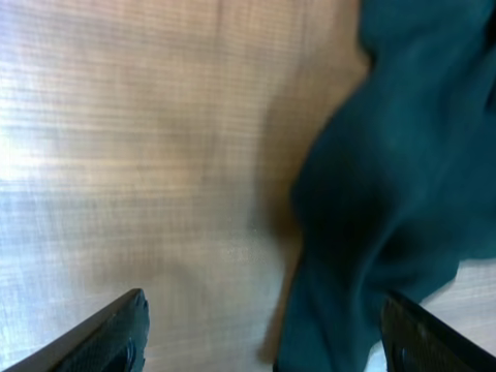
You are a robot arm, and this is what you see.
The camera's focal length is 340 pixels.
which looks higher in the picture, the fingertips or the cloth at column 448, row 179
The cloth at column 448, row 179.
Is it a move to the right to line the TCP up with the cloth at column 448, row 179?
Yes.
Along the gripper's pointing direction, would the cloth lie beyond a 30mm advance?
Yes.
